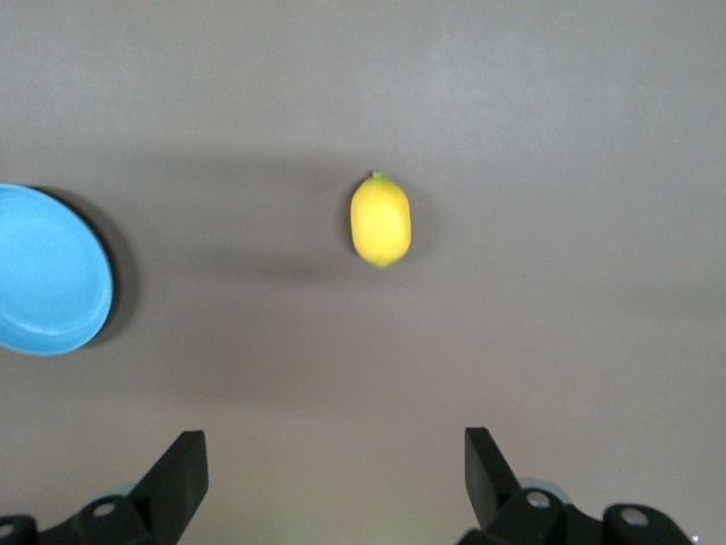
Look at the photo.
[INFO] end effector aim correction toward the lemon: 26 millimetres to the right / 95 millimetres up.
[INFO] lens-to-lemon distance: 411 millimetres.
